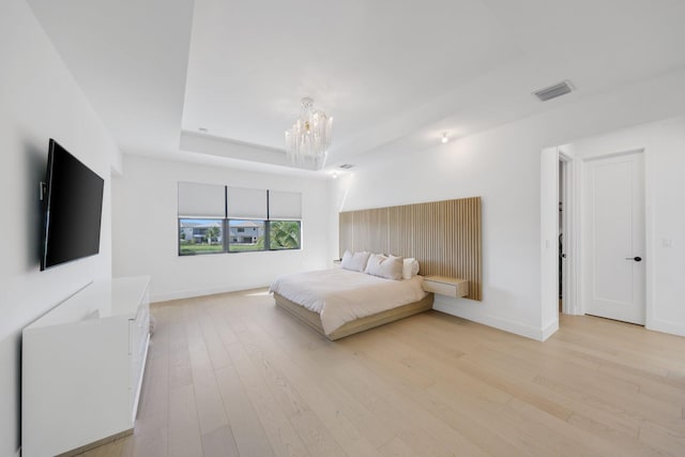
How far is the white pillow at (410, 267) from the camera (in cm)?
408.6
